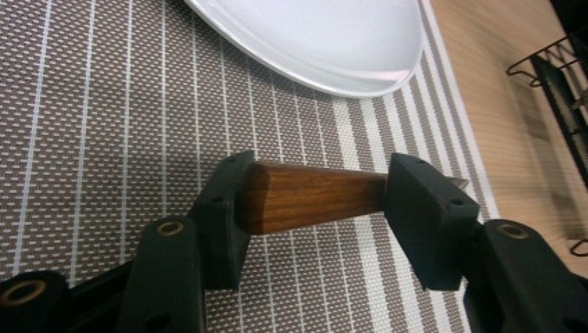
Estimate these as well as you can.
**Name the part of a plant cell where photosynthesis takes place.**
Photosynthesis takes place in the chloroplasts.

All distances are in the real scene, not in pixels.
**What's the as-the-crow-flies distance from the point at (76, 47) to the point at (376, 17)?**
~188 millimetres.

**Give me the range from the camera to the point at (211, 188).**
~76 millimetres.

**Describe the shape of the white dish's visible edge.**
The visible edge of the white dish is smoothly curved.

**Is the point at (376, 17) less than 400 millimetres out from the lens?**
Yep.

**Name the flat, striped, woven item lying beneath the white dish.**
A woven placemat

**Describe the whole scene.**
A black two-jawed gripper holds a brown wooden handle above a grey-brown and white striped placemat. Part of a white dish is at the top, and a black wire object rests on a light wooden surface on the right.

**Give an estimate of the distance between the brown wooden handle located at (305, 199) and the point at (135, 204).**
~60 millimetres.

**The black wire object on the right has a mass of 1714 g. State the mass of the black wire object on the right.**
The black wire object has a mass of 1714 g.

